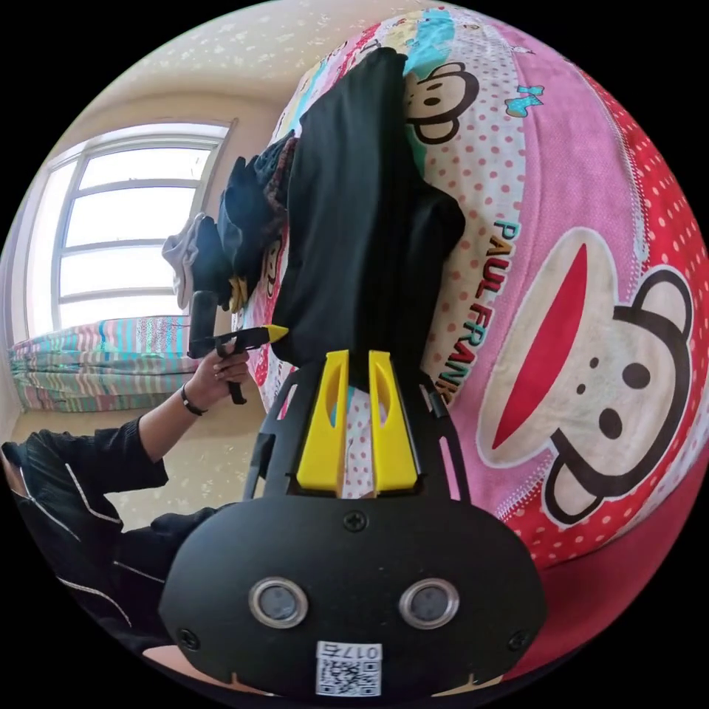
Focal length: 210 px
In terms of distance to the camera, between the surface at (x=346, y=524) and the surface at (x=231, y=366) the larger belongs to the surface at (x=231, y=366).
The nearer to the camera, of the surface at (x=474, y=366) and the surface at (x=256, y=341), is the surface at (x=474, y=366).
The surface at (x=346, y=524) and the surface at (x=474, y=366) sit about 15 cm from each other.
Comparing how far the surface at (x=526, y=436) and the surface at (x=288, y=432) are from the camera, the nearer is the surface at (x=288, y=432).
